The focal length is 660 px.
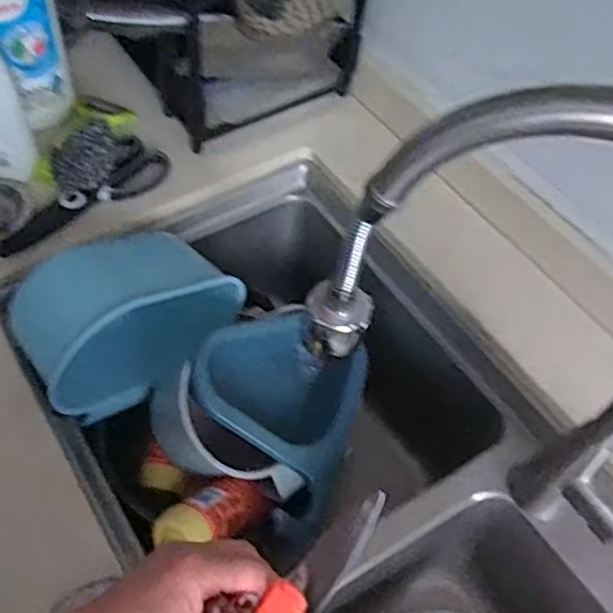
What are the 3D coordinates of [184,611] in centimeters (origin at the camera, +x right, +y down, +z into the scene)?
(-6.4, 15.9, 32.9)

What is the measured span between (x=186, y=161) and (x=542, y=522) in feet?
1.628

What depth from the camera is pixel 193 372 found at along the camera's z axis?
596 millimetres

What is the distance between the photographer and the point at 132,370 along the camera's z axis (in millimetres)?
622

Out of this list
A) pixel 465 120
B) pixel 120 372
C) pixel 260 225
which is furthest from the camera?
pixel 260 225

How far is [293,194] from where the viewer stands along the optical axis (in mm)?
760

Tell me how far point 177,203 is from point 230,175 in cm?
7.0

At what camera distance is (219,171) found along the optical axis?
0.735 metres

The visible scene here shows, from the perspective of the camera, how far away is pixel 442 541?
0.665m

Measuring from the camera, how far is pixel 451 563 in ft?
2.226

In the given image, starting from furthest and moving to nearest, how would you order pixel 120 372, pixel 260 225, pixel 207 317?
pixel 260 225
pixel 207 317
pixel 120 372

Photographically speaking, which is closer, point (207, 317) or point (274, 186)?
point (207, 317)

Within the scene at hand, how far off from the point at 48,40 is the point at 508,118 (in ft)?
1.726

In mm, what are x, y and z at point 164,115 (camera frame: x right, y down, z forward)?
(-166, -219, 766)

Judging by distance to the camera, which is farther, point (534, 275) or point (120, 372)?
point (534, 275)

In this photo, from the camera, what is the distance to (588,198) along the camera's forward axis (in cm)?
64.7

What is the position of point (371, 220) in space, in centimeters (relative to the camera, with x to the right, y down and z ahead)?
(3.7, -5.0, 40.9)

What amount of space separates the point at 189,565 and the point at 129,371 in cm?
30.6

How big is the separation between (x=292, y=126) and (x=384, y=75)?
0.395 feet

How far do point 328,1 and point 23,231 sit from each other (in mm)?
372

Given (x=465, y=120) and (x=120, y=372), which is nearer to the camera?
(x=465, y=120)

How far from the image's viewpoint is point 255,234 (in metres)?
0.750

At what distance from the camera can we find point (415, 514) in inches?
22.89
